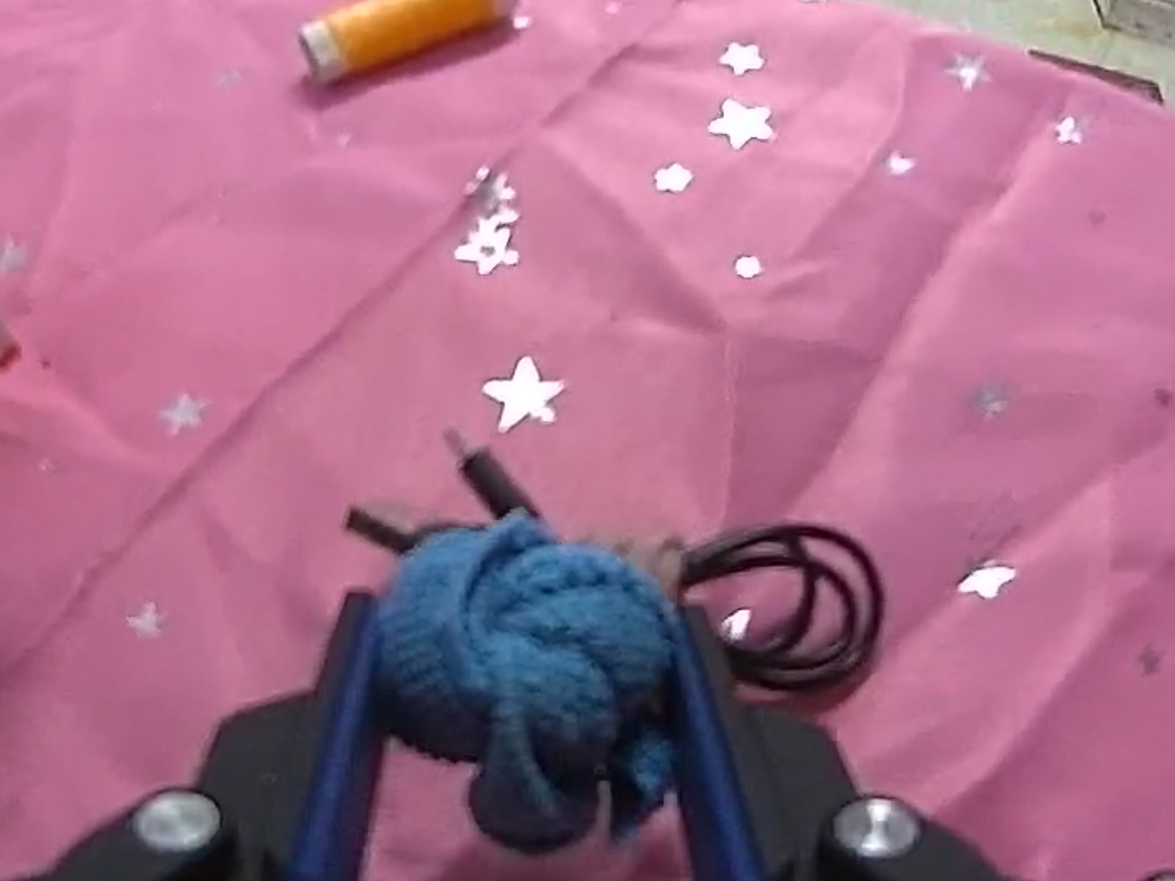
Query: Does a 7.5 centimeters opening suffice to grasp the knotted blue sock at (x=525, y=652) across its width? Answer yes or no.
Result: yes
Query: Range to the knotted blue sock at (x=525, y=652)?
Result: Close to 10.5 centimeters.
